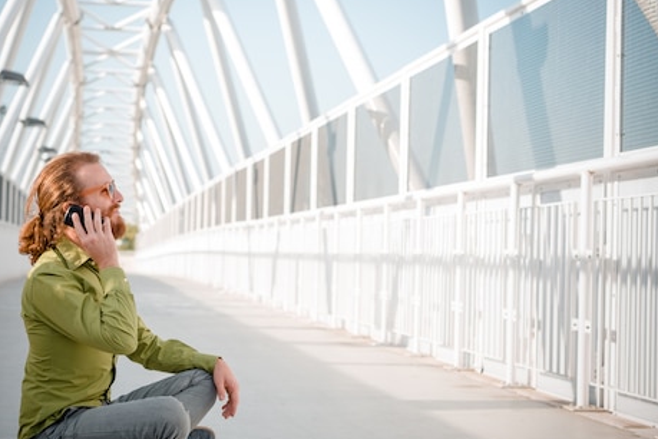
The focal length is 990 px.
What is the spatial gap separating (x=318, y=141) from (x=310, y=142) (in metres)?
0.67

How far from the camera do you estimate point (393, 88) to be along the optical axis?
468 inches

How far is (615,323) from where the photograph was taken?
6099 mm

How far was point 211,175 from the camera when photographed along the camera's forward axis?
40099 mm

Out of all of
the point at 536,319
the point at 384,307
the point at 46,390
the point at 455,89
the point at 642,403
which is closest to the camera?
the point at 46,390

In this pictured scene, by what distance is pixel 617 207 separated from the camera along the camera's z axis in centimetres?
617

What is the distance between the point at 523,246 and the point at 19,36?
2363 centimetres

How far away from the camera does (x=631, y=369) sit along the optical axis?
5.87 m

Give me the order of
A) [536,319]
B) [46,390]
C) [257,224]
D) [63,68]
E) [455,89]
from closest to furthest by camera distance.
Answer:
[46,390] < [536,319] < [455,89] < [257,224] < [63,68]

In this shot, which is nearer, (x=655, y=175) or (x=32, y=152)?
(x=655, y=175)

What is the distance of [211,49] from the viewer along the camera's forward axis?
98.1 ft

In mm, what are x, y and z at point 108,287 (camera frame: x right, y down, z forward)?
(-824, 254, 3672)

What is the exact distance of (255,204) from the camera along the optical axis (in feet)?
75.9

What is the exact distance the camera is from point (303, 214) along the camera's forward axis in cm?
1699

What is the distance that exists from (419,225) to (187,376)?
256 inches

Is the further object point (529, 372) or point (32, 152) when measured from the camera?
point (32, 152)

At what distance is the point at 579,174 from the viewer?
670 cm

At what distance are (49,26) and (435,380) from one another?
3387 cm

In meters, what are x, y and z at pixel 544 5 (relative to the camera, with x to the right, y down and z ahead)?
(1.62, -1.61, 7.61)

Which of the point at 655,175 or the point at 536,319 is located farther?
the point at 536,319

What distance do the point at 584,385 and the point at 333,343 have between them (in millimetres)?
5337

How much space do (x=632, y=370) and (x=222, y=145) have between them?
92.4ft

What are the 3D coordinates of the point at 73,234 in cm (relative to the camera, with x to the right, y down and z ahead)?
(-98, 6, 379)
